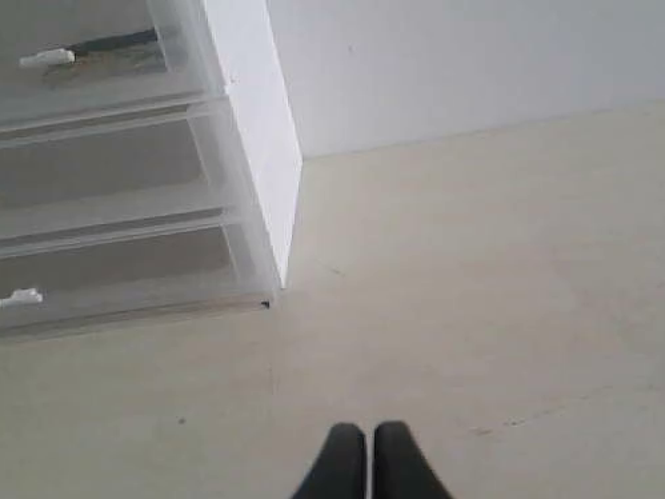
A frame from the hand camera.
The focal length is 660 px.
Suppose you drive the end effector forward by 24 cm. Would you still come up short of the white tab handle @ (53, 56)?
Yes
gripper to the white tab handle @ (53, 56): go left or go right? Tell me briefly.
From the hand's current position, the white tab handle @ (53, 56) is to the left.
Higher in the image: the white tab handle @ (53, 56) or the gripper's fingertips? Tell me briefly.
The white tab handle @ (53, 56) is higher in the image.
